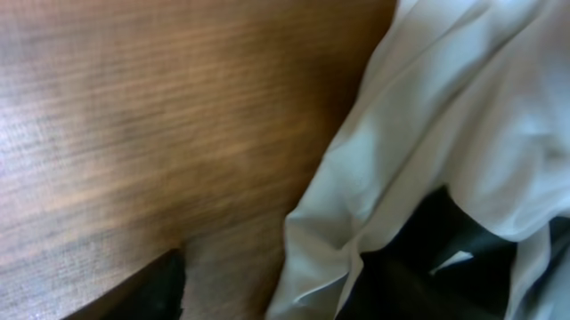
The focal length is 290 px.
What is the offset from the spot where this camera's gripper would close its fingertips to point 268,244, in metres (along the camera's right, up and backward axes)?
(-0.006, 0.001, -0.017)

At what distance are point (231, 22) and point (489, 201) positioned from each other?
0.342ft

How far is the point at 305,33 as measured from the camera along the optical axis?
9.7 centimetres

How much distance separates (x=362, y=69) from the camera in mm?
108

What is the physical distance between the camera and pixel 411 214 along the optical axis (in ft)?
0.339

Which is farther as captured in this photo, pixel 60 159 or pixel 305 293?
pixel 305 293

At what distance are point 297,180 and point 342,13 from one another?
6.2 cm

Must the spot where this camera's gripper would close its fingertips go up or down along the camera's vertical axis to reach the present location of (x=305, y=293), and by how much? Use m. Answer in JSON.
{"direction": "down", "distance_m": 0.018}

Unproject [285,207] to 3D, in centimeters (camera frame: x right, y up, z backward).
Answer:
(0.0, -1.8, -11.1)

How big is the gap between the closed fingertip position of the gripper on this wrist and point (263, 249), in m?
0.019

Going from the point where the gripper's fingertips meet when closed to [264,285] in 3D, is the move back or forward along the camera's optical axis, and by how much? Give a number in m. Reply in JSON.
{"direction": "forward", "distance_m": 0.022}

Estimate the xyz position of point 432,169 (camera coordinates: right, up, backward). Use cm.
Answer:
(5.2, -0.3, -10.2)

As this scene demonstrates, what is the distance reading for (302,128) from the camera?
4.15 inches

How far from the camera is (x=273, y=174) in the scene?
106mm

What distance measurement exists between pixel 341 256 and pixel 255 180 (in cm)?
4.3

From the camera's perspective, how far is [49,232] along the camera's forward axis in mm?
85

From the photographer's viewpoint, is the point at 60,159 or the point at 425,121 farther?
the point at 425,121

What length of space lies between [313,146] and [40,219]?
0.089 metres

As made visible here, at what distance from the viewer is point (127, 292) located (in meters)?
0.065

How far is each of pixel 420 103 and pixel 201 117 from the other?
0.076 metres

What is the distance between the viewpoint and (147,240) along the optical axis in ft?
0.313

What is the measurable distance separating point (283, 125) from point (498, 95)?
7.6 centimetres

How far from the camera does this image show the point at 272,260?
0.115 m

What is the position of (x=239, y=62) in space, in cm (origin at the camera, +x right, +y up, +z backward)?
(-1.5, 3.1, -9.2)
